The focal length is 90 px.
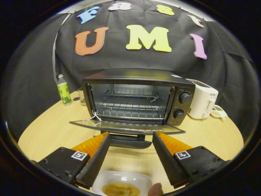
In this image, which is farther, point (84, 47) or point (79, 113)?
point (84, 47)

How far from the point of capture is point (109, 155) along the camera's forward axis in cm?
18.9

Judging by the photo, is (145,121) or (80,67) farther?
(80,67)

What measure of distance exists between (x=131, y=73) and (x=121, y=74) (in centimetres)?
4.6

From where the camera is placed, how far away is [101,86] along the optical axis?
34.0cm

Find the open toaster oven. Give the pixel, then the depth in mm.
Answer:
(134,98), 445 mm

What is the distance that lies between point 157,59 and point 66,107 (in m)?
0.70

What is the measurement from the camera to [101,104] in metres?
0.34

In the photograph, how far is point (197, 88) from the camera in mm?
279

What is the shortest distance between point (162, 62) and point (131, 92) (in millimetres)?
364

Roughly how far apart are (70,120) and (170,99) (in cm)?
40.3

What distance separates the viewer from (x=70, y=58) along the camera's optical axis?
1.766 feet

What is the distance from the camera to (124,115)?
1.029ft

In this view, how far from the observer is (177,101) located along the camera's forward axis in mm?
220

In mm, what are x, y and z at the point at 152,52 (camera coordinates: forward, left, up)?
(536, -158, 379)

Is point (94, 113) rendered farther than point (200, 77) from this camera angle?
No

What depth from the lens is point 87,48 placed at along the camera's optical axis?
520mm

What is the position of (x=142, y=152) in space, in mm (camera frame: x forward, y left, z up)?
(198, -34, -177)
